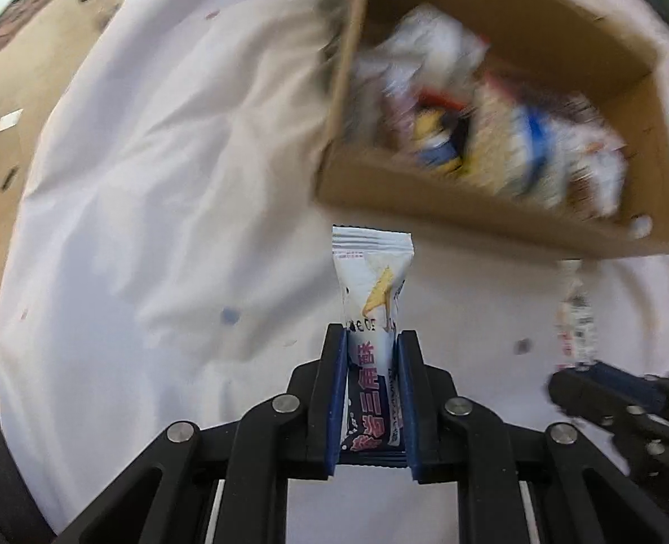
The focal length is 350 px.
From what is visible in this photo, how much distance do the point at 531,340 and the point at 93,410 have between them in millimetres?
296

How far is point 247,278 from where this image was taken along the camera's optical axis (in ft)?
0.662

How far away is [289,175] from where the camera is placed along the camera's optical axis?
0.225 metres

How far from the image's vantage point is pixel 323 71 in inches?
10.16

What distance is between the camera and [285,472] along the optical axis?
0.069 meters

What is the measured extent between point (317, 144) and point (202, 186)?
0.086 meters

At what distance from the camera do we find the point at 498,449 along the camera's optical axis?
61 mm

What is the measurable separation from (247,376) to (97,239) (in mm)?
135

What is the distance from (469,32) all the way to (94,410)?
15.49 inches

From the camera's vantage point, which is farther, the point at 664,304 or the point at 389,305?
the point at 664,304

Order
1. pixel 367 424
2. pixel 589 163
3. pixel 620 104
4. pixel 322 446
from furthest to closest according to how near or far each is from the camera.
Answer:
pixel 620 104
pixel 589 163
pixel 367 424
pixel 322 446

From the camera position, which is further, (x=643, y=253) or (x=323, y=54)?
(x=323, y=54)

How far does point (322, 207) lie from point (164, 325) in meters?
0.125

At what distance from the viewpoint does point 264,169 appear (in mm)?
223

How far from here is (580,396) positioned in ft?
0.385

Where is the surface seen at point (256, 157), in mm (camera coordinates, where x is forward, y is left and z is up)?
(226, 55, 78)

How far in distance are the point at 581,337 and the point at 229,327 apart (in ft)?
0.611

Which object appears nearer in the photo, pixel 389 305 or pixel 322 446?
pixel 322 446

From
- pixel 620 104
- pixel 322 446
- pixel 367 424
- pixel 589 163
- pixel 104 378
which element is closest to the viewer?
pixel 322 446

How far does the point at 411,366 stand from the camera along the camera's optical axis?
0.095m

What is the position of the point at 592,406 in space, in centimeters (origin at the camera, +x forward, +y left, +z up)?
(11.0, -10.7, -6.0)

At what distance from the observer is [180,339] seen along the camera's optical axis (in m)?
0.189

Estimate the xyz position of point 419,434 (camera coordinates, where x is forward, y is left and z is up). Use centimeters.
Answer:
(7.1, -1.8, -3.7)
